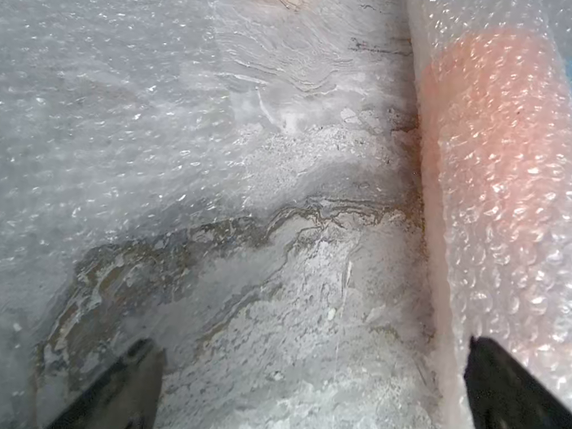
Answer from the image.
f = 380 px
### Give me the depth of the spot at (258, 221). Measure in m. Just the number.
0.233

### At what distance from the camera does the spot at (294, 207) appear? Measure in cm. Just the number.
24.0

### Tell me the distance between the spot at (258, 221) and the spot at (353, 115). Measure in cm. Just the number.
10.5

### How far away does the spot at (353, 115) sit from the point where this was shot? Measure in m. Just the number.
0.272

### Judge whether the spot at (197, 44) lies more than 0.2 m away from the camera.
Yes.

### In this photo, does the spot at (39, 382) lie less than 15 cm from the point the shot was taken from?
No.

